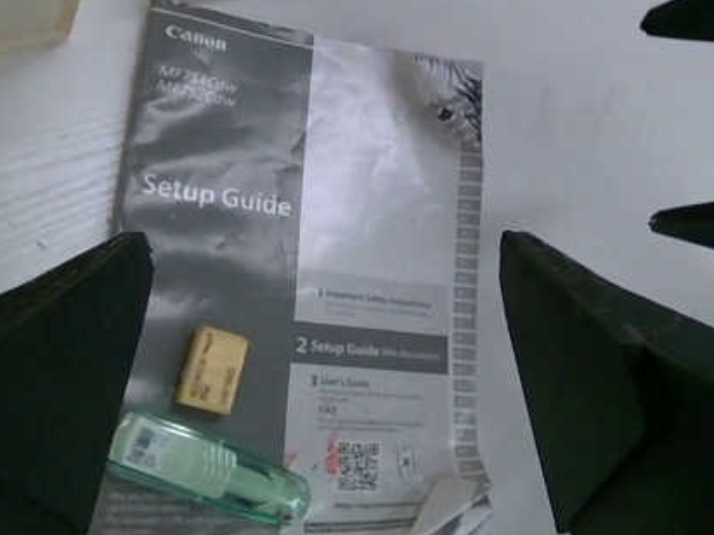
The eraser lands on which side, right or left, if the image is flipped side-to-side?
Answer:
Right.
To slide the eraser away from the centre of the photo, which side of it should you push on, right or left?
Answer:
Right.
